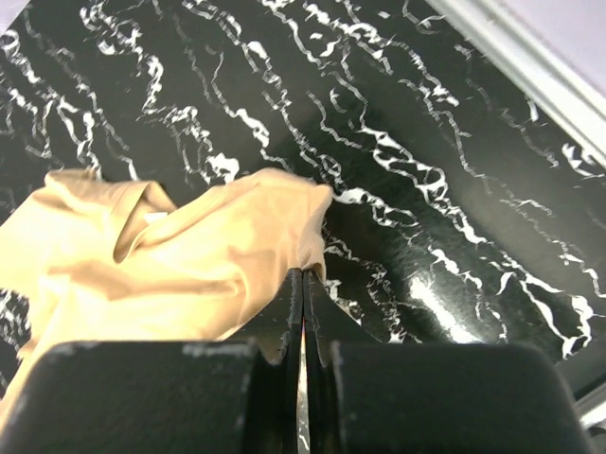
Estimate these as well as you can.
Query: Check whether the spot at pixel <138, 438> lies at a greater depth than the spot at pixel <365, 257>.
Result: No
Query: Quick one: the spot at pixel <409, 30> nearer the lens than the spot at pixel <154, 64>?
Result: Yes
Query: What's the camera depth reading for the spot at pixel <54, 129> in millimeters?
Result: 457
